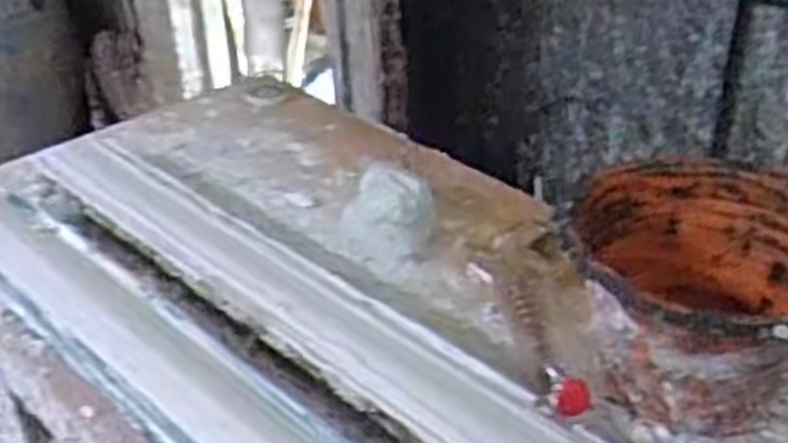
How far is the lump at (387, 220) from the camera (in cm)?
109.7
